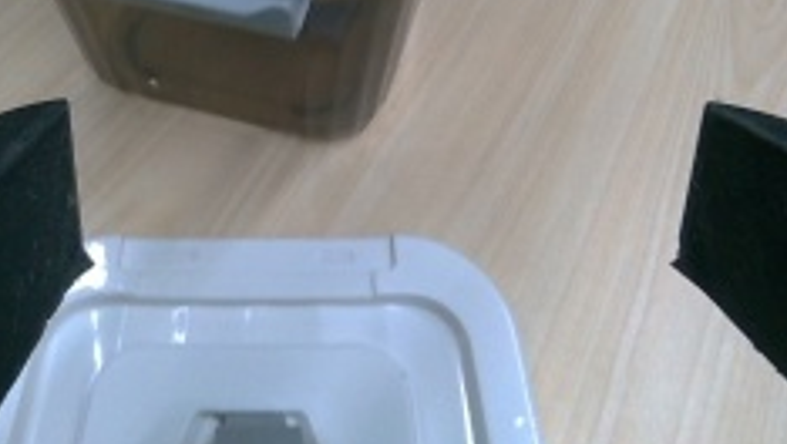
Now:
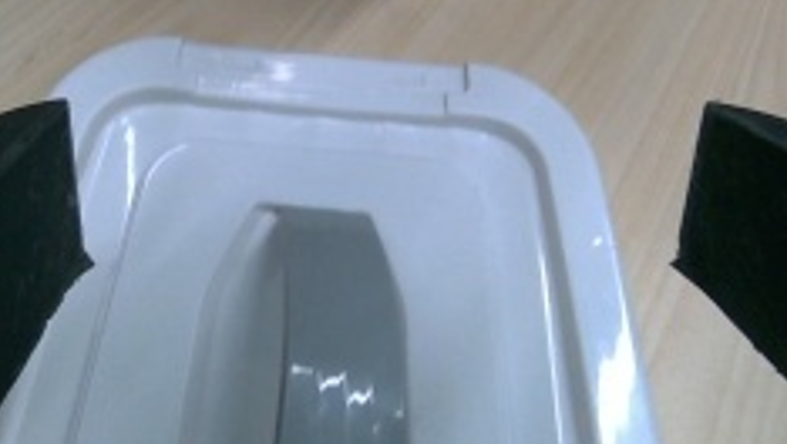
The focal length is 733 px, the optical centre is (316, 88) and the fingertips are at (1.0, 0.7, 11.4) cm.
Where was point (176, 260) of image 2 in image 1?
out of view
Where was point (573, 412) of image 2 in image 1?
out of view
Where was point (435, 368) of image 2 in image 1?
out of view
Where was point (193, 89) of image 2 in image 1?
[133, 289]
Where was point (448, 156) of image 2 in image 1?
[377, 340]
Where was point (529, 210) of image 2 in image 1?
[456, 390]
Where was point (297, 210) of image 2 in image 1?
[236, 414]
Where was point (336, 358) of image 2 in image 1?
out of view
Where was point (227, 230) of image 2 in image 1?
[171, 443]
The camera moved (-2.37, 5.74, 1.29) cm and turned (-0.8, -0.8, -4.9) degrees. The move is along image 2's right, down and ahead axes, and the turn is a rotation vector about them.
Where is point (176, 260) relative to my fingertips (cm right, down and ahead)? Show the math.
Same point in image 1: out of view, so can't triangulate
Depth by eye ≈ 19.7 cm
Right of the camera = (x - centre x) · depth / focal length = (176 - 316) · 19.7 / 733 = -3.8 cm
Down from the camera = (y - centre y) · depth / focal length = (260 - 88) · 19.7 / 733 = 4.6 cm
From the fingertips = (right, down, depth) - fingertips = (-3.8, 4.6, 19.7) - (1.0, 0.7, 11.4) = (-4.8, 3.9, 8.3) cm
Would closing now pinch that exact spot? no
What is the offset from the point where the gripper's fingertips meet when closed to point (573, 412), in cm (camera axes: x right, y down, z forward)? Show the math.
Same point in image 1: out of view, so can't triangulate
Depth by eye ≈ 17.5 cm
Right of the camera = (x - centre x) · depth / focal length = (573 - 316) · 17.5 / 733 = 6.1 cm
Down from the camera = (y - centre y) · depth / focal length = (412 - 88) · 17.5 / 733 = 7.7 cm
From the fingertips = (right, down, depth) - fingertips = (6.1, 7.7, 17.5) - (1.0, 0.7, 11.4) = (5.1, 7.0, 6.1) cm
Would closing now pinch that exact spot? no
